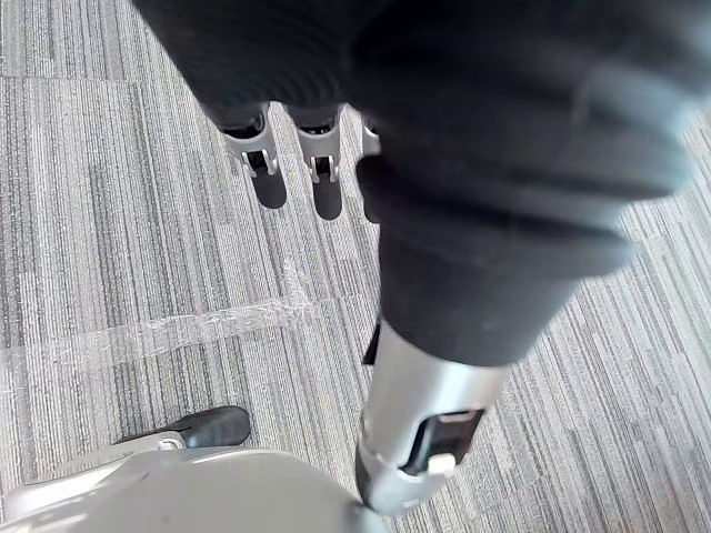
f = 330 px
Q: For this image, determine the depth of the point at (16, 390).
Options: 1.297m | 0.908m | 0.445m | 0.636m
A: 0.445m
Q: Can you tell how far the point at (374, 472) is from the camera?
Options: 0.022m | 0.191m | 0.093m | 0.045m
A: 0.093m
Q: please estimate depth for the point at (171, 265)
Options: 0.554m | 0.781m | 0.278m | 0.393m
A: 0.554m
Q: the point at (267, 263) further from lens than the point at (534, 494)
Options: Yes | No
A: No
